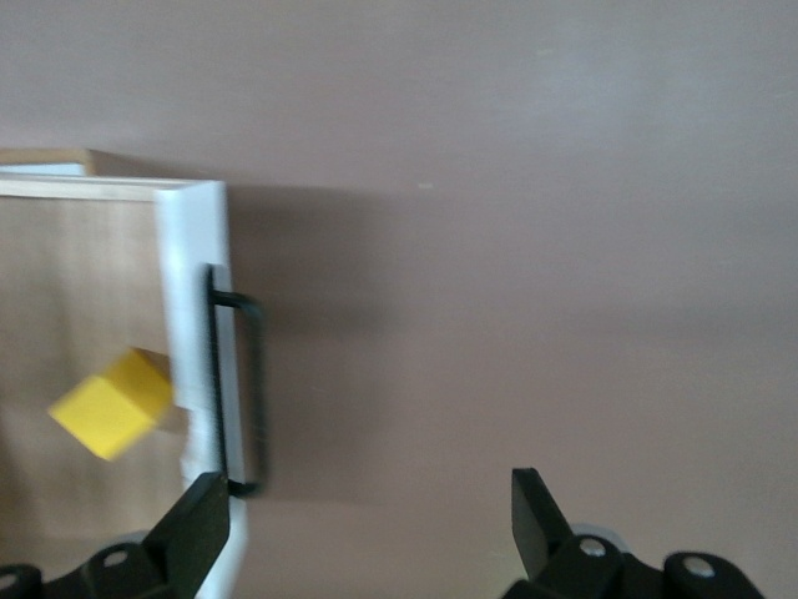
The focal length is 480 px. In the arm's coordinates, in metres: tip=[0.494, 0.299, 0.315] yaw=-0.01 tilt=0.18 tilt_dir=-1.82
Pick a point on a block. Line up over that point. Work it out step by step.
Block: pixel (112, 402)
Spot straight below the gripper: (401, 267)
Gap right in the image ≈ -0.201 m
Gap up in the image ≈ -0.061 m
Image right, in the arm's axes = (cos(yaw), sin(yaw)) = (cos(-0.01), sin(-0.01)) = (1.000, -0.010)
Image up, in the arm's axes = (-sin(yaw), cos(yaw)) = (0.010, 1.000)
Move = gap right × image right + gap up × image up = -0.201 × (1.000, -0.010) + (-0.061) × (0.010, 1.000) = (-0.202, -0.059) m
Goal = tip + move = (0.494, 0.299) + (-0.202, -0.059) = (0.292, 0.240) m
Distance to move = √((-0.202)² + (-0.059)²) = 0.210 m
Lined up before the move (within 0.02 m)? 0.210 ≥ 0.02, so no
